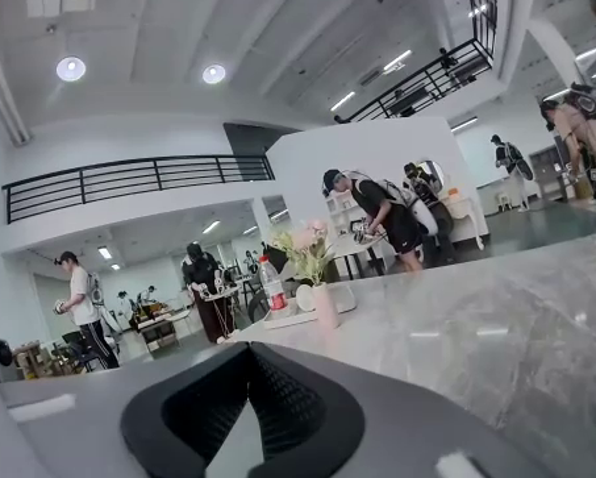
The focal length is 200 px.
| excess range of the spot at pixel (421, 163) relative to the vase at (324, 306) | 262 centimeters |
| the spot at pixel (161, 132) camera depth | 356 centimeters |
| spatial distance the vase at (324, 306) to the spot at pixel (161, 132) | 510 centimeters |
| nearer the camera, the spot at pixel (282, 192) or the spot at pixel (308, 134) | the spot at pixel (308, 134) |
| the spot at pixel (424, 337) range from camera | 34 centimeters |
